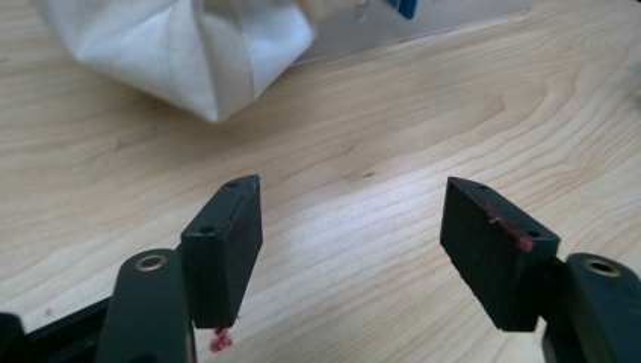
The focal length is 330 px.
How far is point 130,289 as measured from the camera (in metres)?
0.061

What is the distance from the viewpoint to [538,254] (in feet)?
0.234

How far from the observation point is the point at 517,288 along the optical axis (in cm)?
7.4

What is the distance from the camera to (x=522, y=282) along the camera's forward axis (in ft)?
0.240

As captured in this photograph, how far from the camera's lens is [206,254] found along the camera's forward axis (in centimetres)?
7.3

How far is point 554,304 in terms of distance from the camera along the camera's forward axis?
6.9 cm

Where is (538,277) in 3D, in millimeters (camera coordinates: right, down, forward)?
(49, 21, 73)

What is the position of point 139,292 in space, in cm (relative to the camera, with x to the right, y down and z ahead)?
(-3.3, 2.0, 6.0)

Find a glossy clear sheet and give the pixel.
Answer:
(424, 24)

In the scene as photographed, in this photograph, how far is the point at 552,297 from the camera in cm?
6.9

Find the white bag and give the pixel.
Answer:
[182, 46]

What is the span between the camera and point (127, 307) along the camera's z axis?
57mm
